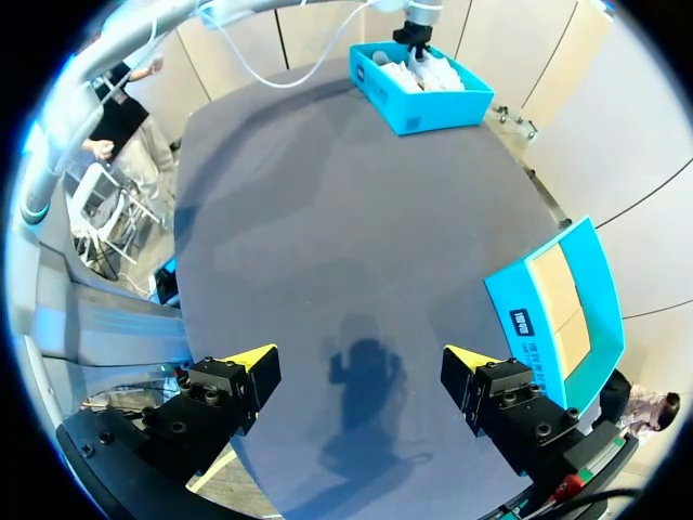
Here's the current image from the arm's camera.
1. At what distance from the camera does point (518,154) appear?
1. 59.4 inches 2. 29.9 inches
1
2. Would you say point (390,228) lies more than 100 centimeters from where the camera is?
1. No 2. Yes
1
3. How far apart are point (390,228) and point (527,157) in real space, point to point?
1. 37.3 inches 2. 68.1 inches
2
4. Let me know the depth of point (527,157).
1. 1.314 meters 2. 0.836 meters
1
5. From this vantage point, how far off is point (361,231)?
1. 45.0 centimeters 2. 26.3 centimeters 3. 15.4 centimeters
1
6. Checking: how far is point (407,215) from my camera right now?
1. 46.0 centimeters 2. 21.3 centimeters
1
